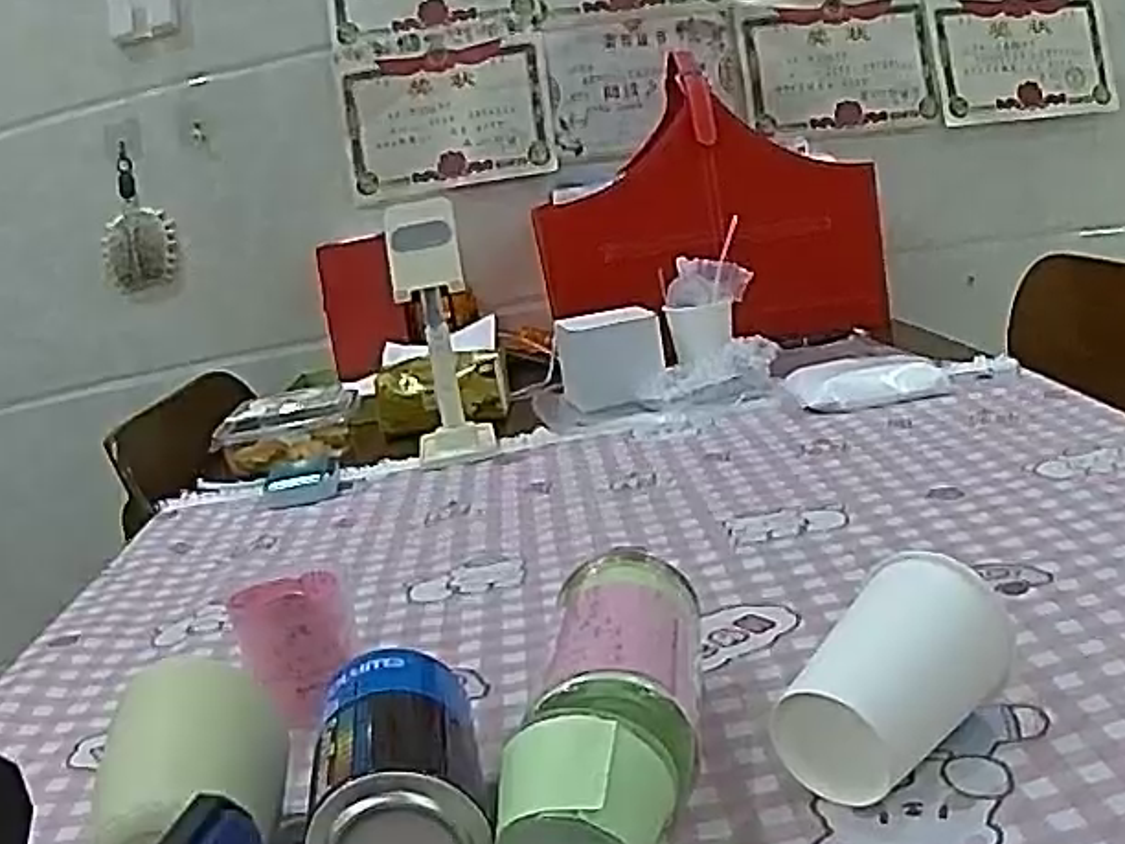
### One person says the white paper cup at 920,648 is left of the pink cup at 296,629 in the camera view; another says right. Which word did the mistaken person use: right or left?
left

### If you're looking at the white paper cup at 920,648 in the image and want to look at the pink cup at 296,629 next, which way do you shift your gaze, left or right?
left

